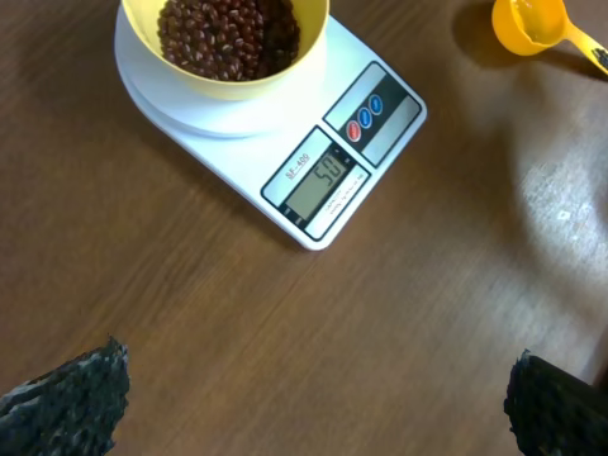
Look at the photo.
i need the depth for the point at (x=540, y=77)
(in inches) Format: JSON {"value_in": 14.4}
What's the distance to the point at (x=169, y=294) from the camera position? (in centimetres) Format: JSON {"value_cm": 29.1}
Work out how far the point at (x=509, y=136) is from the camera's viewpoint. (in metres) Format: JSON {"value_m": 0.352}
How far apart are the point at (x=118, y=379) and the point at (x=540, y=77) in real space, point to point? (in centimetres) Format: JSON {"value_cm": 41.4}
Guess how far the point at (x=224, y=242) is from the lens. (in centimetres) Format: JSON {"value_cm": 30.2}
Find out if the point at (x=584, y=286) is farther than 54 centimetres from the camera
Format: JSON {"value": false}
